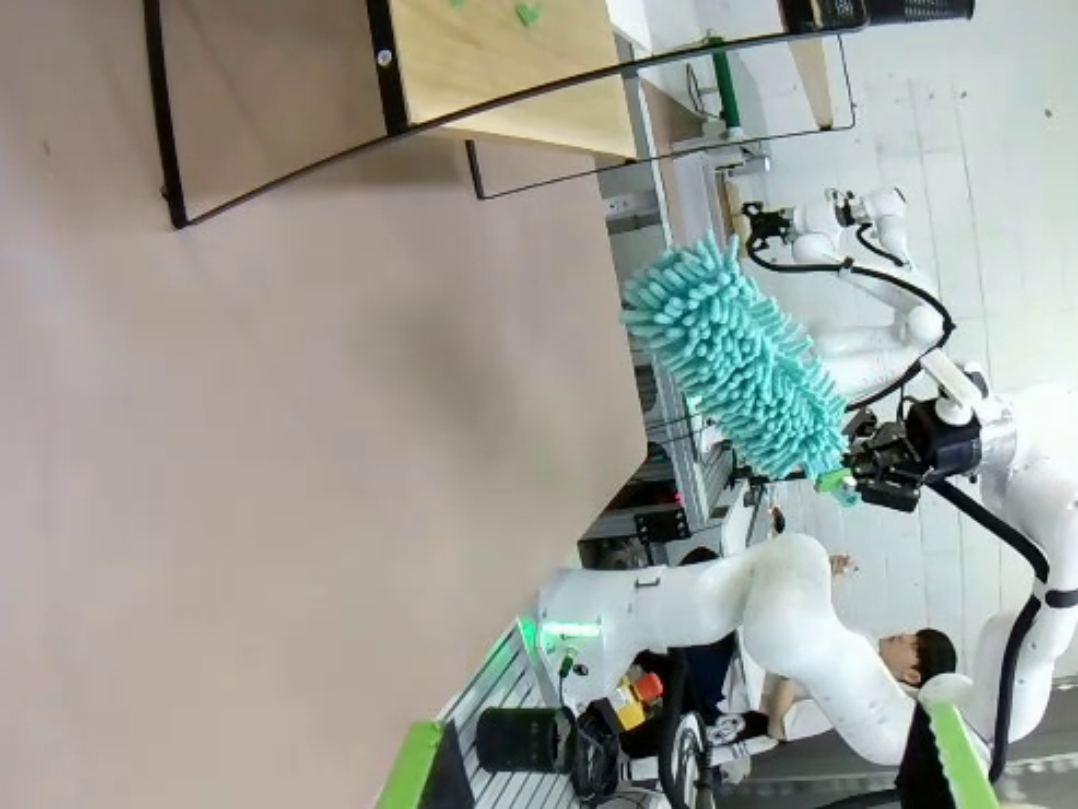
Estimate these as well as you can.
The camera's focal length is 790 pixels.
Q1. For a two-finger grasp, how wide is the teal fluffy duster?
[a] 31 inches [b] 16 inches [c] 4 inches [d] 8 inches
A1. c

